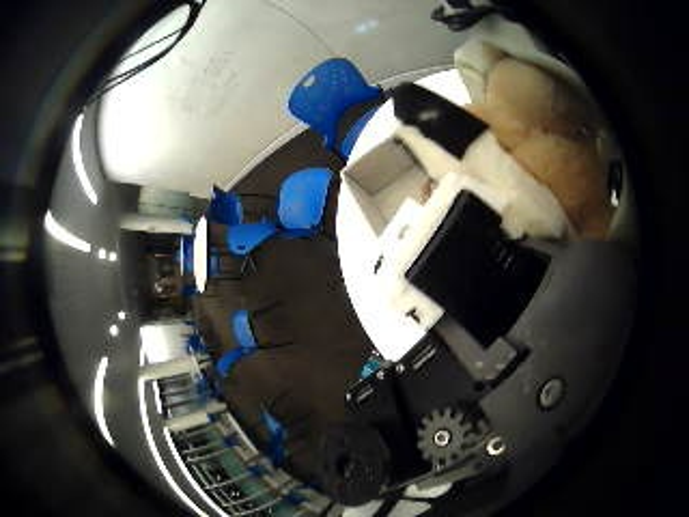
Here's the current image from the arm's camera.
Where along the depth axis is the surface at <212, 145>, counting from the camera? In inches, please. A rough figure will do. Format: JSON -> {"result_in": 64}
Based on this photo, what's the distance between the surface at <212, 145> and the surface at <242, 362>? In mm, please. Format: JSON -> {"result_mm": 3843}
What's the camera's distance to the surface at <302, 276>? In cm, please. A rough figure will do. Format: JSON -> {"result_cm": 169}
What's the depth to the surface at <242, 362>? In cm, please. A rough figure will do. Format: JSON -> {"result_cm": 252}
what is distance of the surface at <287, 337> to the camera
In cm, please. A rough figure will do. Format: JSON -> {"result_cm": 180}
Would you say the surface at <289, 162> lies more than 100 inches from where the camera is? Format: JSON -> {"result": false}
